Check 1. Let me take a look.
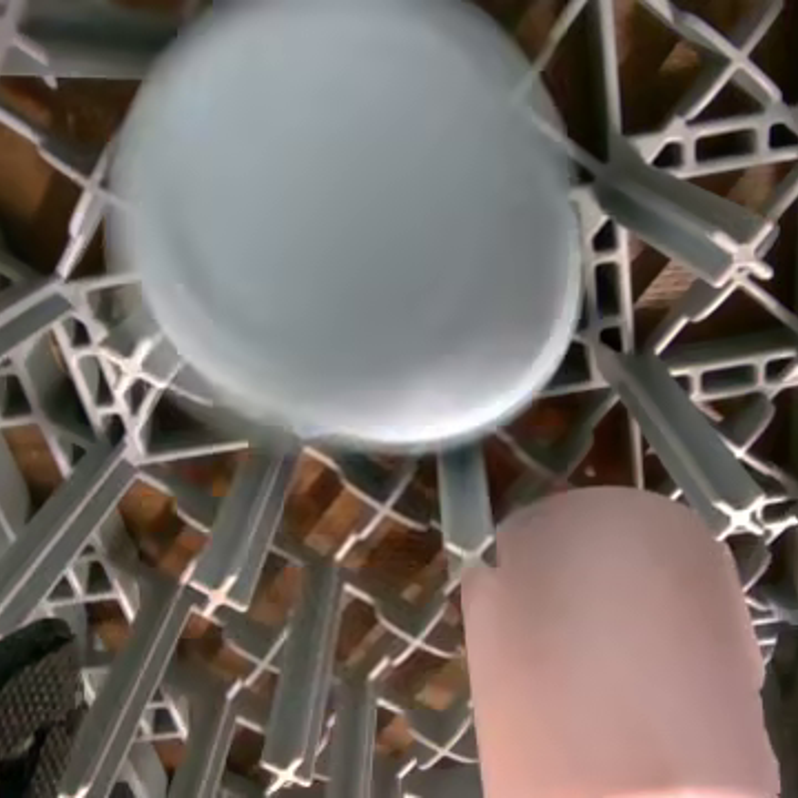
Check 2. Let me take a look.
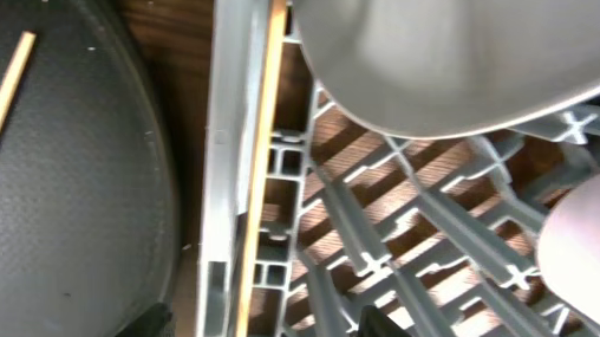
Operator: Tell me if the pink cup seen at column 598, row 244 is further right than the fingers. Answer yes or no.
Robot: Yes.
